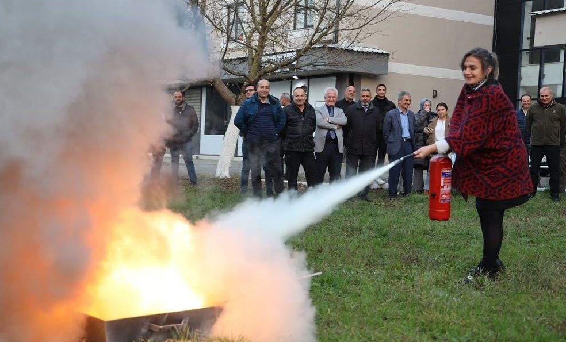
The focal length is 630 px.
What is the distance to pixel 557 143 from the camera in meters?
12.2

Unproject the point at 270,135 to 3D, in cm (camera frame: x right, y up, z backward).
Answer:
(-22, 64, -1140)

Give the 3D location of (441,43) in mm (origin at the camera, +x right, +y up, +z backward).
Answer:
(6986, 5604, -27677)

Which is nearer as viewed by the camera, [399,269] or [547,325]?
[547,325]

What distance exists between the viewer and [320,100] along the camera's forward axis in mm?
26962

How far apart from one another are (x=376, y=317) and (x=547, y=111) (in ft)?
28.9

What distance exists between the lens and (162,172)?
7.02 m

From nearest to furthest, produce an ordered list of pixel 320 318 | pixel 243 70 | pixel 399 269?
pixel 320 318, pixel 399 269, pixel 243 70

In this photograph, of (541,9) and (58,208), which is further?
(541,9)

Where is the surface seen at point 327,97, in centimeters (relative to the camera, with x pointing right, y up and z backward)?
(83, 139, -1188)

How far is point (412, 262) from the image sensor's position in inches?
272

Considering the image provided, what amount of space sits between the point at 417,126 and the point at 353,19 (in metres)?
9.34

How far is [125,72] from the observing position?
426cm

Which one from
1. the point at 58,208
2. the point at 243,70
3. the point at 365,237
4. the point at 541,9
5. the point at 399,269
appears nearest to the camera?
the point at 58,208

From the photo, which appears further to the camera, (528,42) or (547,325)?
(528,42)

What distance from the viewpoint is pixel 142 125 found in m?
4.52

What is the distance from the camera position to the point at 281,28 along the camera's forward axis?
50.7 feet

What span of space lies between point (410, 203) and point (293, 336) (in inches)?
305

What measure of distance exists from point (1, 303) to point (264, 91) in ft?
25.0

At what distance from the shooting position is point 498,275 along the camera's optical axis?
6.24m

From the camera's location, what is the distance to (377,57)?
25178 mm

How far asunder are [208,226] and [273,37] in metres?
10.2

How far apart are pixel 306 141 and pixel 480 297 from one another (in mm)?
6218
